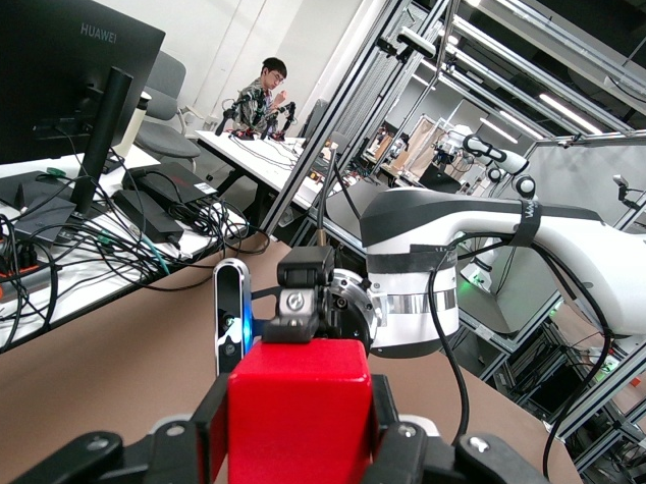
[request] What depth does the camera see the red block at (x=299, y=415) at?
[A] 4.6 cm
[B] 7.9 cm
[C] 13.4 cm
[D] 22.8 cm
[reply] C
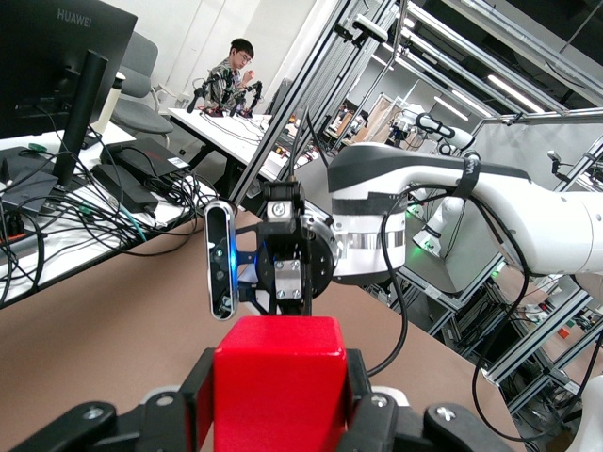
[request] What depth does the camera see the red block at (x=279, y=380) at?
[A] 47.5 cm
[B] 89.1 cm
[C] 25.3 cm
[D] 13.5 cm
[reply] D
